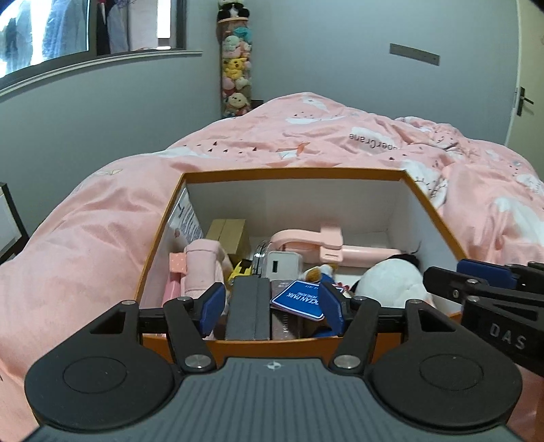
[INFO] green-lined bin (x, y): not visible
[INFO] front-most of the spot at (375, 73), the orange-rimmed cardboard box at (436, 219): the orange-rimmed cardboard box at (436, 219)
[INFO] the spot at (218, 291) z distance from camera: 12 centimeters
